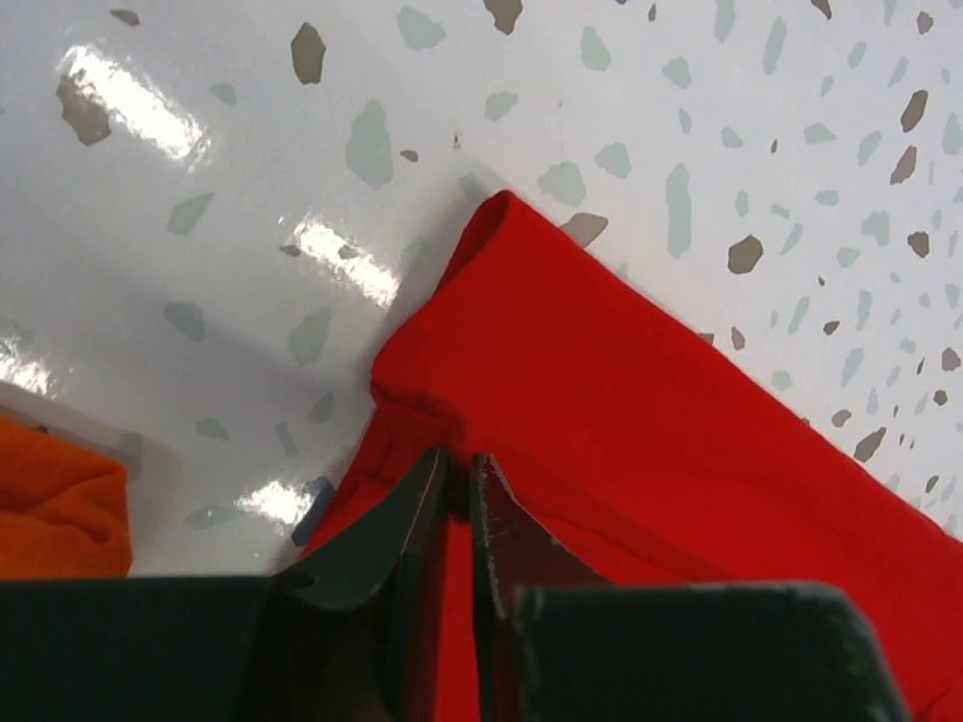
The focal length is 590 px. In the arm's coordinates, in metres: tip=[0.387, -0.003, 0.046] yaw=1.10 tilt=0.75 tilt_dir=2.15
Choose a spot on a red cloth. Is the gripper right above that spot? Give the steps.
Red cloth: at (670, 473)
Going straight down, the gripper lands at: (417, 425)
Error right in the image ≈ 0.100 m
Error up in the image ≈ -0.032 m
Image right, in the arm's axes = (cos(yaw), sin(yaw)) = (cos(1.10), sin(1.10)) = (0.454, 0.891)
Image up, in the arm's axes = (-sin(yaw), cos(yaw)) = (-0.891, 0.454)
Move = error right × image right + error up × image up = 0.100 × (0.454, 0.891) + (-0.032) × (-0.891, 0.454) = (0.074, 0.075) m
Goal = tip + move = (0.387, -0.003) + (0.074, 0.075) = (0.461, 0.072) m
Distance to move = √(0.074² + 0.075²) = 0.105 m
Lined up (within 0.02 m)? 0.105 ≥ 0.02, so no
